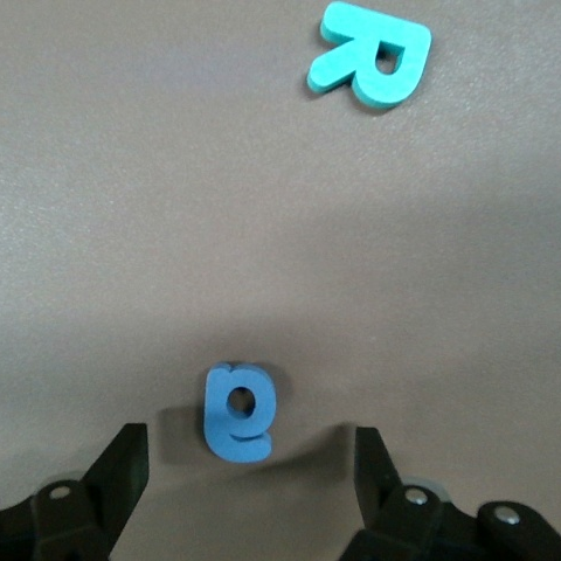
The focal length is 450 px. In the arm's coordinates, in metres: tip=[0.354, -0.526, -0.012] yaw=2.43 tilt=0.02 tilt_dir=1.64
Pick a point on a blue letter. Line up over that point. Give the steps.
Blue letter: at (235, 433)
Spot straight below the gripper: (251, 456)
Gap right in the image ≈ -0.004 m
Gap up in the image ≈ 0.014 m
Image right, in the arm's axes = (cos(yaw), sin(yaw)) = (cos(2.43), sin(2.43)) = (-0.757, 0.653)
Image up, in the arm's axes = (-sin(yaw), cos(yaw)) = (-0.653, -0.757)
Move = gap right × image right + gap up × image up = -0.004 × (-0.757, 0.653) + 0.014 × (-0.653, -0.757) = (-0.006, -0.013) m
Goal = tip + move = (0.354, -0.526) + (-0.006, -0.013) = (0.348, -0.539) m
Length of the move = √((-0.006)² + (-0.013)²) = 0.014 m
Lined up already (within 0.02 m)? 0.014 < 0.02, so yes
